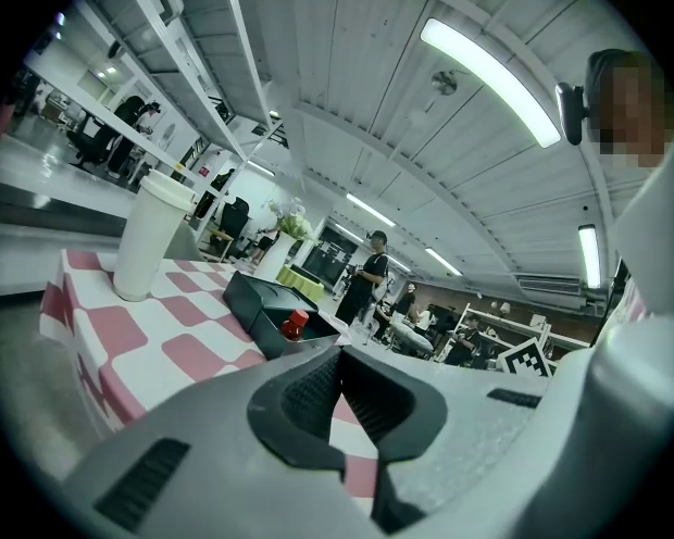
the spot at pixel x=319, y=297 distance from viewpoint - 213.5 cm.
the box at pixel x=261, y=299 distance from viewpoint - 32.1 cm.
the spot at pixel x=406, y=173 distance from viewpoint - 209.6 cm.
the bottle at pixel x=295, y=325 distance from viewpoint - 30.0 cm.
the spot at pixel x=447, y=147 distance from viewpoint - 149.5 cm.
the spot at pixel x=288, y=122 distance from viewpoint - 214.6 cm.
